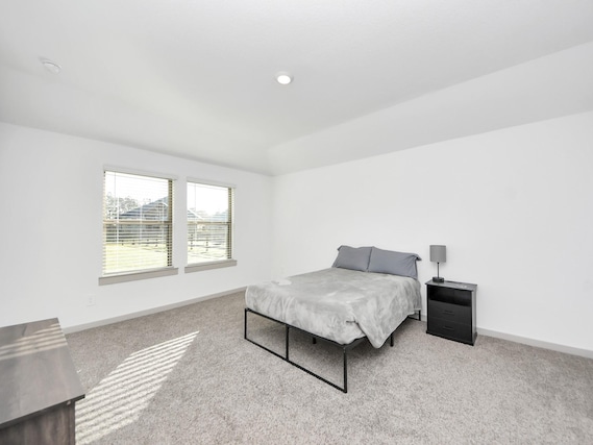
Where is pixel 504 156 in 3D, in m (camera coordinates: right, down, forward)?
(2.48, -0.78, 2.99)

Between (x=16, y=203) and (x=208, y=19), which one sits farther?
(x=16, y=203)

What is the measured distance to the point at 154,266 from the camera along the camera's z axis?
4153 millimetres

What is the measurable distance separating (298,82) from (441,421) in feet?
10.00

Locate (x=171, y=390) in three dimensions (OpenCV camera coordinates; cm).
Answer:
(-101, 136, 212)

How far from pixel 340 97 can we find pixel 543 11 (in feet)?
5.49

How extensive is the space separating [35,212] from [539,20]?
5141mm

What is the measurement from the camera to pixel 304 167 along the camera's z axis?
5098mm

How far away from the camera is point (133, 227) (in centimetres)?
394

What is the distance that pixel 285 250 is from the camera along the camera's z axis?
18.3ft

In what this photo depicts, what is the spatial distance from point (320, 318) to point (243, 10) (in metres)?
2.42

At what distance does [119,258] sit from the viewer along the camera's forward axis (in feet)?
12.4

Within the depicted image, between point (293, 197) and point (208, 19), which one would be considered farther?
point (293, 197)

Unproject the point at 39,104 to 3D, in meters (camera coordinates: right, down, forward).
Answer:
(-2.73, -1.25, 2.84)

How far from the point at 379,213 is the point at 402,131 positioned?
1253 millimetres

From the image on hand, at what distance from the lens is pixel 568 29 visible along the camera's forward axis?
189 centimetres

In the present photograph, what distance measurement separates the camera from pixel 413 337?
3048 mm

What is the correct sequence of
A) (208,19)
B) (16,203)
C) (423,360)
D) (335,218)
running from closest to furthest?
1. (208,19)
2. (423,360)
3. (16,203)
4. (335,218)

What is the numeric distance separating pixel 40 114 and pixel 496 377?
17.4 feet

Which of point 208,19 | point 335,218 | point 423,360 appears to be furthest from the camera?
point 335,218

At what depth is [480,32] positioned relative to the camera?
1905 millimetres

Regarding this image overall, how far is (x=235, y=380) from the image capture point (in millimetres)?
2245
